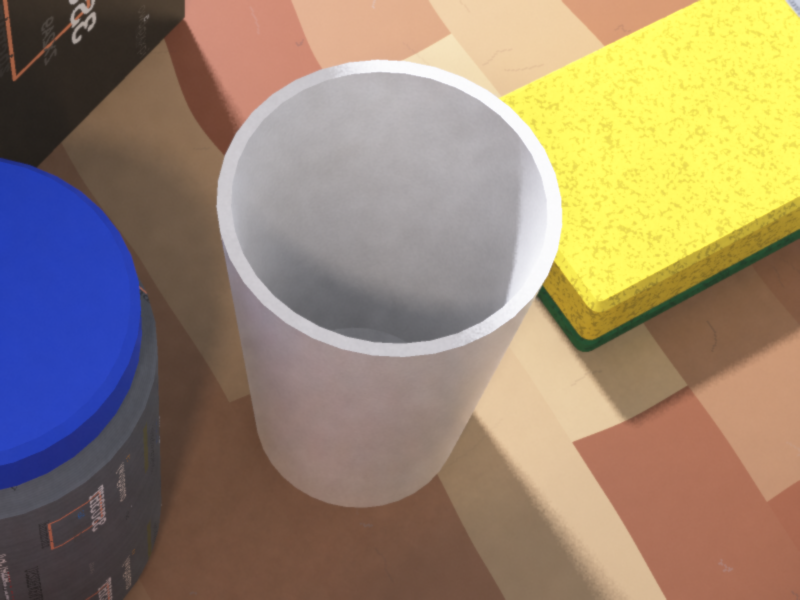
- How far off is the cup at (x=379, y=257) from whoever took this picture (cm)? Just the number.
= 53
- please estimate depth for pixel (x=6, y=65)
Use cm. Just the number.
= 52
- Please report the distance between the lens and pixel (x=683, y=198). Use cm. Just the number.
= 55
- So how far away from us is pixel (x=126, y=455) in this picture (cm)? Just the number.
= 45
